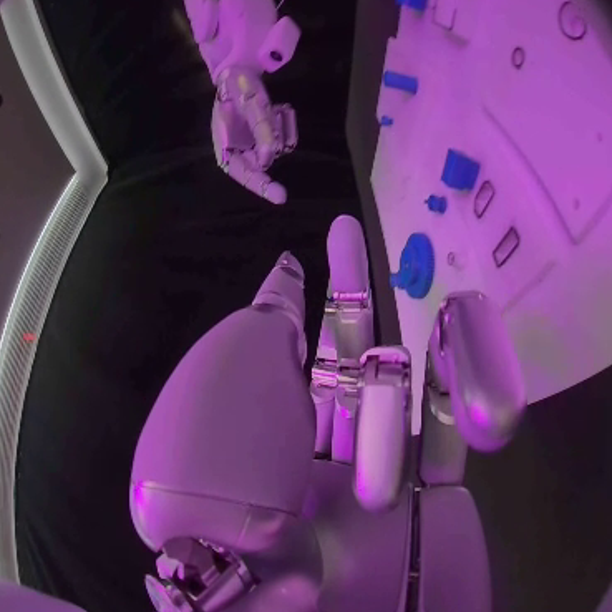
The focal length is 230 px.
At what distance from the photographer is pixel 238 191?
89.0 cm

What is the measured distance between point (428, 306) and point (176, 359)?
679 millimetres

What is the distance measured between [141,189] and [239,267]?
862 millimetres

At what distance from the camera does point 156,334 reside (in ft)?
2.184

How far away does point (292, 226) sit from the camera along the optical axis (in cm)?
79.2

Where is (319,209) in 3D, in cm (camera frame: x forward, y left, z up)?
(81.6, -5.0, 28.6)

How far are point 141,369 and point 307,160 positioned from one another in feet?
3.069

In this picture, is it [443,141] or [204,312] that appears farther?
[204,312]

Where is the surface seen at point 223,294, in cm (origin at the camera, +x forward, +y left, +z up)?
(70.4, 26.8, 3.3)

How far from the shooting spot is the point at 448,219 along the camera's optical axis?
0.186m

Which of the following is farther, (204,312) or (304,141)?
(304,141)

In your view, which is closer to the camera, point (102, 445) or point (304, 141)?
point (102, 445)

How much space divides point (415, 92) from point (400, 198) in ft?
0.395

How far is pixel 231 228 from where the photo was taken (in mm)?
812

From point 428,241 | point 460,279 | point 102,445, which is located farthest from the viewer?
point 102,445

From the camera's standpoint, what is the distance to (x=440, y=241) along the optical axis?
20.3cm

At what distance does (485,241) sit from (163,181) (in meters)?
1.343

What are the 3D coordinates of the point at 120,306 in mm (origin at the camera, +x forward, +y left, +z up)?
(726, 748, 13)

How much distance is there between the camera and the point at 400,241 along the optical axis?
306 mm

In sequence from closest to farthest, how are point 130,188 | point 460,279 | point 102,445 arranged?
point 460,279
point 102,445
point 130,188

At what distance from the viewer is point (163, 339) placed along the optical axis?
65.8cm

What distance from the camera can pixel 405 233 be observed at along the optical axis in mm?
288

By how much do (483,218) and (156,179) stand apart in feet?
4.608
